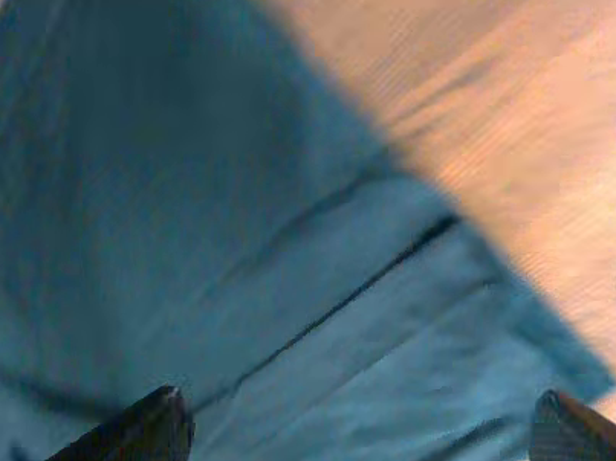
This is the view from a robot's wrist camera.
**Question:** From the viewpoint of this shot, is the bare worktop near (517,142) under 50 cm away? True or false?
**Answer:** True.

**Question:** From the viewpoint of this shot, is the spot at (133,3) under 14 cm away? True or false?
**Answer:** False.

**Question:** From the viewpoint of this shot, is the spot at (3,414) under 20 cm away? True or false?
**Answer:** False.

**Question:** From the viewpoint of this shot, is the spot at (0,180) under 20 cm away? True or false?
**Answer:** False.

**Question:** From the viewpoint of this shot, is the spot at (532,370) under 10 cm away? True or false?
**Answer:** False.

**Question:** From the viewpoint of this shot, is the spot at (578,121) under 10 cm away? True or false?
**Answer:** False.

